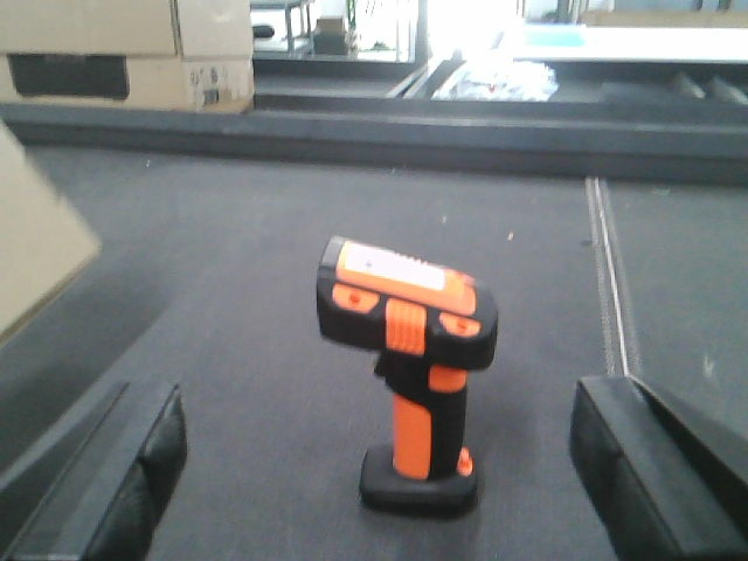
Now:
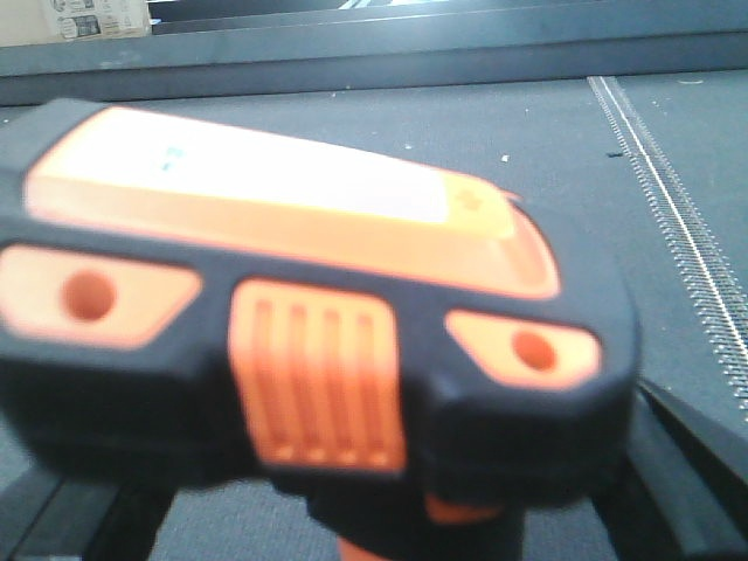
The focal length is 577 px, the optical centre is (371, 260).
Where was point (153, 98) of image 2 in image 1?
[260, 158]
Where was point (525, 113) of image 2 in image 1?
[531, 203]
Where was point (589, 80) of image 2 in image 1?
[586, 179]
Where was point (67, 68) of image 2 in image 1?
[200, 130]
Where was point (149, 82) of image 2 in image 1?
[258, 146]
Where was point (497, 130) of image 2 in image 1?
[509, 214]
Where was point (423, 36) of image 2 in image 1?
[465, 136]
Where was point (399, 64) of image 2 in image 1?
[444, 153]
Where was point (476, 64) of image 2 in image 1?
[502, 160]
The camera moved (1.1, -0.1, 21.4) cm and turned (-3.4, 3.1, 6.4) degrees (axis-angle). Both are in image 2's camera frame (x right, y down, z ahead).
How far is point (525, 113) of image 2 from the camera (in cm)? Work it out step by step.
Match in image 1: (531, 203)
Lens distortion: small
Without the rotation = (531, 203) rotated by (3.4, -3.1, -6.4) degrees = (490, 153)
Disparity in y = 153 − 113 = 40 px
Pixels from centre = 153 − 260 = -107 px
Depth = (focal length × move down − pixels from centre × move ahead) / disparity = (577 × (-0.1) − (-107) × 21.4) / 40 = (-57.7 − (-2289.8)) / 40 = 2232.1 / 40 = 55.8 cm
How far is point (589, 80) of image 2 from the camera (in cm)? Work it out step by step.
Match in image 1: (586, 179)
Lens distortion: small
Without the rotation = (586, 179) rotated by (3.4, -3.1, -6.4) degrees = (541, 124)
Disparity in x = 541 − 589 = -48 px
Pixels from centre = 541 − 371 = 170 px
Depth = (focal length × move right − pixels from centre × move ahead) / disparity = (577 × 1.1 − 170 × 21.4) / (-48) = (634.7 − 3638) / (-48) = -3003.3 / (-48) = 62.6 cm
